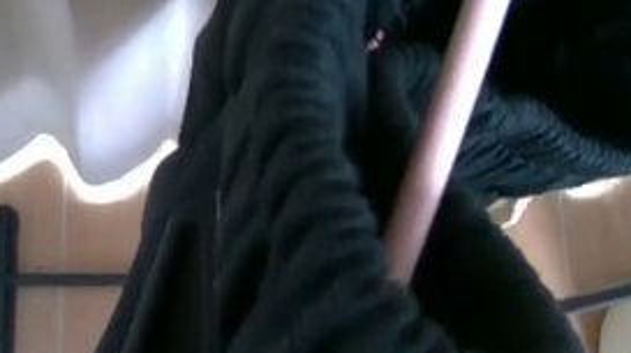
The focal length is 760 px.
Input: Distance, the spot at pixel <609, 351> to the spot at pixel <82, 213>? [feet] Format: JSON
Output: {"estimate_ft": 3.0}
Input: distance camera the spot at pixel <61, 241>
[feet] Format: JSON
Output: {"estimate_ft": 4.1}
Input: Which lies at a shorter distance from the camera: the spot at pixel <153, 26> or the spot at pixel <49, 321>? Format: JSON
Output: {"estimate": "spot at pixel <153, 26>"}
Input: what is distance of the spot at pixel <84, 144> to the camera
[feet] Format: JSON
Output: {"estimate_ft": 3.8}
